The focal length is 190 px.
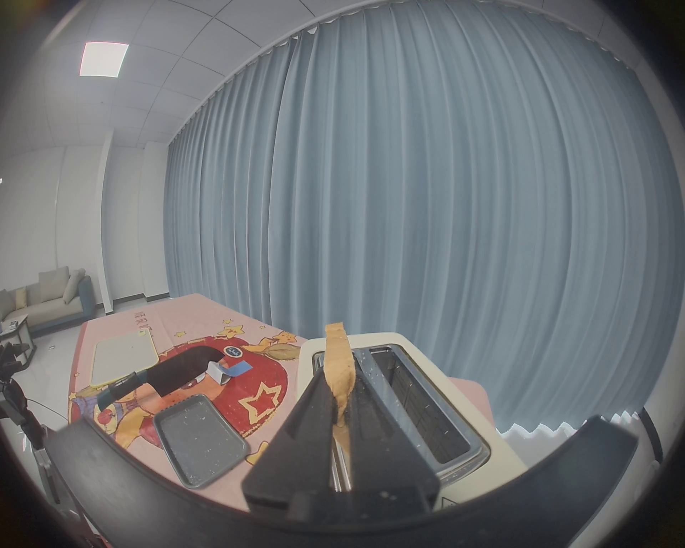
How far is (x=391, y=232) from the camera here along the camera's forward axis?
0.831 metres

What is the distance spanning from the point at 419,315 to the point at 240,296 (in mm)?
1383

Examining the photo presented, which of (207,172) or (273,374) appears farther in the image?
(207,172)

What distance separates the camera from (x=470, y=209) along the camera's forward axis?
67.2 centimetres

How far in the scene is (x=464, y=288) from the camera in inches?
29.21

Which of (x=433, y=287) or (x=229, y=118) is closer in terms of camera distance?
(x=433, y=287)

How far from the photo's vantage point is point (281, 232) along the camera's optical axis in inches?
43.93

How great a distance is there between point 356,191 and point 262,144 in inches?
33.90

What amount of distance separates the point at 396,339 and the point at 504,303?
79.3 centimetres

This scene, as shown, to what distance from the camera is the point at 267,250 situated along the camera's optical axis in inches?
46.74

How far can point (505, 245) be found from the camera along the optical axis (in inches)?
24.50

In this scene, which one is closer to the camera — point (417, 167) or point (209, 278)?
point (417, 167)

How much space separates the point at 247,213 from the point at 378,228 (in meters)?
0.968

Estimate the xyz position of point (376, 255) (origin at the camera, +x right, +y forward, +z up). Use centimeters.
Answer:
(16.6, 88.0, 8.7)

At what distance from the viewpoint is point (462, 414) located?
10.0 cm

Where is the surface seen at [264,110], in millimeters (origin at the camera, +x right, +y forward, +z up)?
(-591, 1062, 1252)

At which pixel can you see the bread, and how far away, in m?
(336, 371), 0.072 m

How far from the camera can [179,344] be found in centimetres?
38.8
